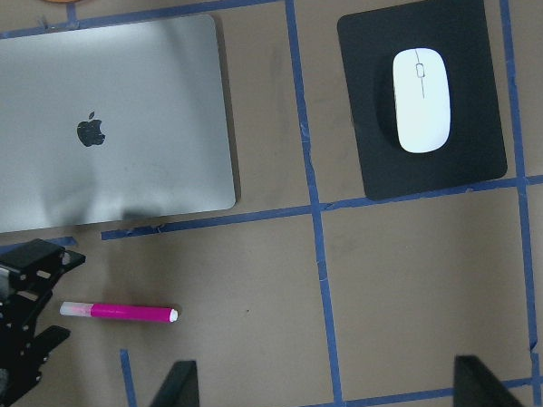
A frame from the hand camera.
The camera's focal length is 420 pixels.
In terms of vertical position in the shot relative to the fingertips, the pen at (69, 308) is further up.
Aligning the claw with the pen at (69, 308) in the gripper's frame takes 27.2 cm left and 8.6 cm down.
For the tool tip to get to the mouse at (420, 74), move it 12.4 cm right, 17.5 cm up and 31.3 cm forward.
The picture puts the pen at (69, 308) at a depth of 48.9 cm.
